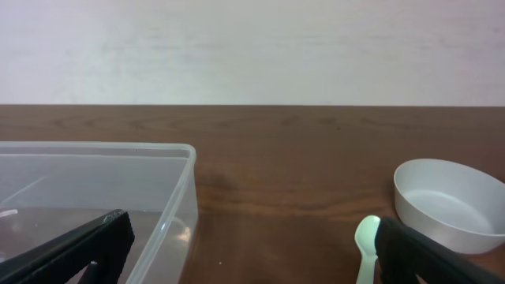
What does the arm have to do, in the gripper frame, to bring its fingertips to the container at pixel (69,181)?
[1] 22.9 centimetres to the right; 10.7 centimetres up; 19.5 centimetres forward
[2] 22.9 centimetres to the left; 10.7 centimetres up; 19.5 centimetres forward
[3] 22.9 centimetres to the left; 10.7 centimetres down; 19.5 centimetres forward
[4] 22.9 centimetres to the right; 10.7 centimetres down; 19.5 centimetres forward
[3] 22.9 centimetres to the left; 10.7 centimetres down; 19.5 centimetres forward
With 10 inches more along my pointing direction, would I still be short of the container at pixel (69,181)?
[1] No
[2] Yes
[1] No
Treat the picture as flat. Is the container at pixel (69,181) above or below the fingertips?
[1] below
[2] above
[2] above
